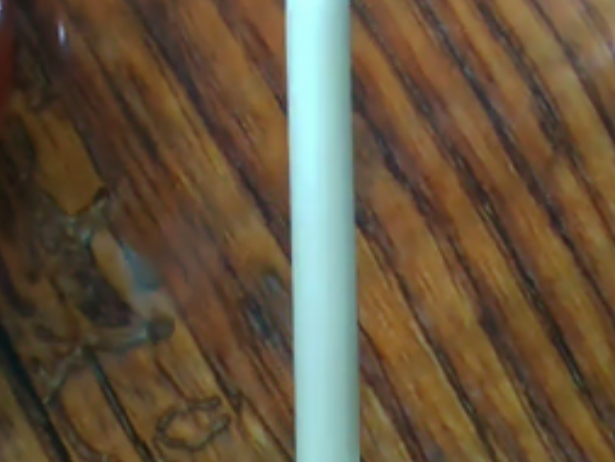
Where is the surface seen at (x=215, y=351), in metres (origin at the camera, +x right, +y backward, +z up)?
(-0.033, -0.398, -0.043)

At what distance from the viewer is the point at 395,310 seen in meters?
0.399

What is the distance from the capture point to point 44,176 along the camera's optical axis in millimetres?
392

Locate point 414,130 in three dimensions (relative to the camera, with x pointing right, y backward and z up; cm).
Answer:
(3.9, -39.6, 3.7)

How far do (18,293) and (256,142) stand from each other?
0.327ft

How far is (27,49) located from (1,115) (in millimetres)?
46

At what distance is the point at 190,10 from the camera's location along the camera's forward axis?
1.280 feet

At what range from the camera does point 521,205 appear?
399 mm

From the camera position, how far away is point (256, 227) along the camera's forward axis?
39.6 centimetres

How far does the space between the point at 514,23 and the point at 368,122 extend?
6.4 cm

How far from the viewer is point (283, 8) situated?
39.2cm

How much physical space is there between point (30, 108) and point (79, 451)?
123 millimetres

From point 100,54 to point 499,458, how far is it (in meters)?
0.206

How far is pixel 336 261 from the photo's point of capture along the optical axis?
0.535ft

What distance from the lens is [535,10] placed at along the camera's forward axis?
15.56 inches

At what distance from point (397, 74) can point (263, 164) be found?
2.29 inches

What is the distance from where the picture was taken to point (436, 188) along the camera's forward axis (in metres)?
0.397

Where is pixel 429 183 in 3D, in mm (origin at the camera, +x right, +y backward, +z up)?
(44, -397, 17)
